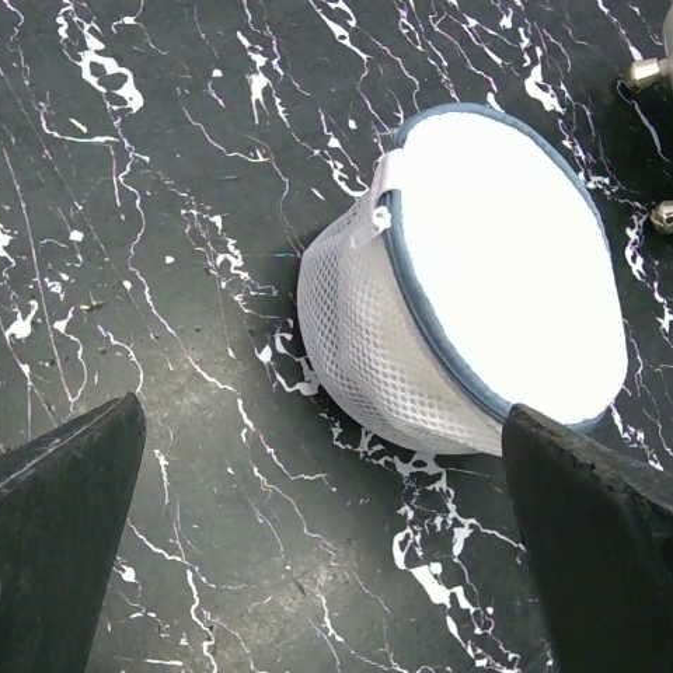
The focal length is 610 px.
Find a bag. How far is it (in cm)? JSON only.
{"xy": [487, 300], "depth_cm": 25.6}
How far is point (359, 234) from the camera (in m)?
0.263
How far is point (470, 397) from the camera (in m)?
0.242
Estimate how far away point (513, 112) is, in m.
0.450
